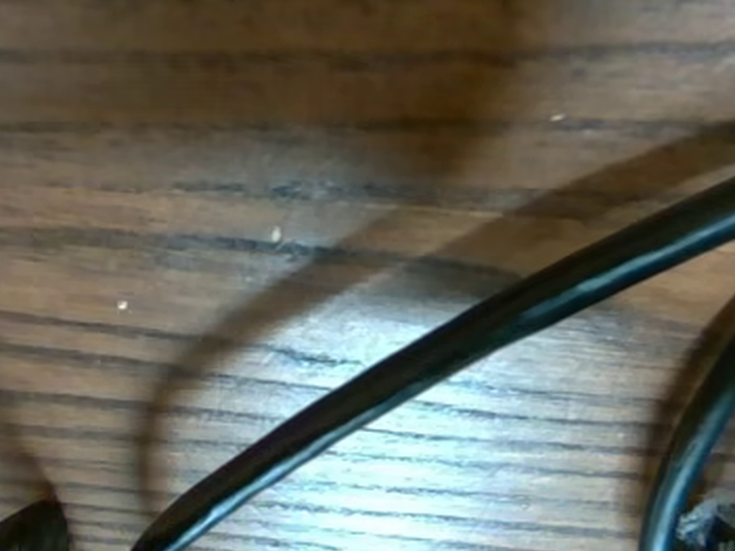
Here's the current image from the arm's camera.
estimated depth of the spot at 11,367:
3.1 inches
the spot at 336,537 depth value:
3.8 inches
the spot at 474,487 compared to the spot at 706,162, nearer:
the spot at 706,162
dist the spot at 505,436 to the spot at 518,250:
1.1 inches
